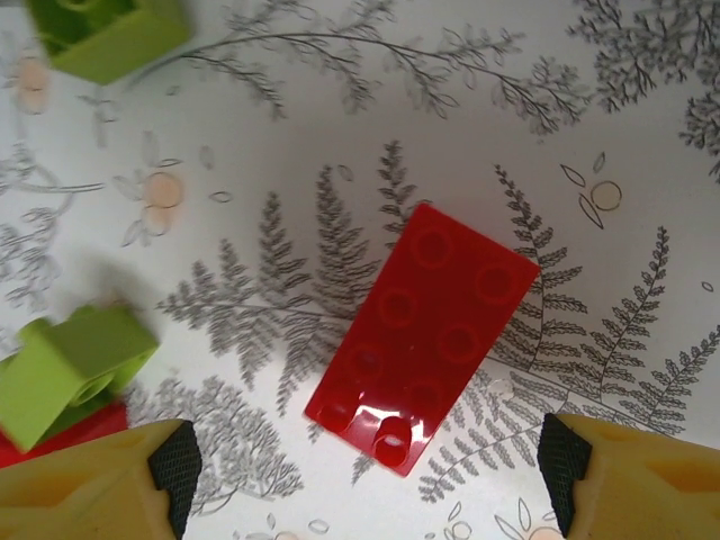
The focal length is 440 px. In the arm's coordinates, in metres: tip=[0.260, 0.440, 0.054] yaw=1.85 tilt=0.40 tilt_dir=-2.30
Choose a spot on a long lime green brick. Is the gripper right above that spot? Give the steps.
Long lime green brick: pixel (73, 366)
Spot straight below the gripper: (382, 407)
Gap right in the image ≈ -0.080 m
Gap up in the image ≈ 0.010 m
Image right, in the arm's axes = (cos(yaw), sin(yaw)) = (cos(1.85), sin(1.85)) = (-0.276, 0.961)
Image up, in the arm's axes = (-sin(yaw), cos(yaw)) = (-0.961, -0.276)
Move = gap right · image right + gap up · image up = -0.080 · (-0.276, 0.961) + 0.010 · (-0.961, -0.276) = (0.012, -0.080) m
Target = tip + move = (0.260, 0.440) + (0.012, -0.080) = (0.272, 0.360) m
Length of the move = √(0.012² + (-0.080)²) = 0.081 m
Lined up (within 0.02 m)? 0.081 ≥ 0.02, so no
